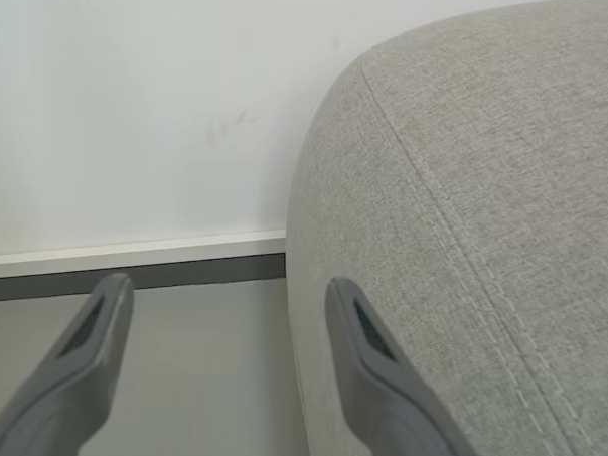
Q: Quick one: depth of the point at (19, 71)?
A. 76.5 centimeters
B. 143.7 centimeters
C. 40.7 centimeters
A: C.
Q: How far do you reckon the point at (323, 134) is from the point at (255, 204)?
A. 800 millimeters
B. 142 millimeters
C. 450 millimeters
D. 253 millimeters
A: D.
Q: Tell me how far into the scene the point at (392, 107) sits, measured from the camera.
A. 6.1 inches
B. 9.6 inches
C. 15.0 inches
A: B.
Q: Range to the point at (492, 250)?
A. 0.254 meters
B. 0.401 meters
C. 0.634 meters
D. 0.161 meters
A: D.
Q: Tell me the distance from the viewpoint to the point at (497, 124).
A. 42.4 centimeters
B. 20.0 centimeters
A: B.
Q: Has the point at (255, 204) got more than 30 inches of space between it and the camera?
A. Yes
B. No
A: B.
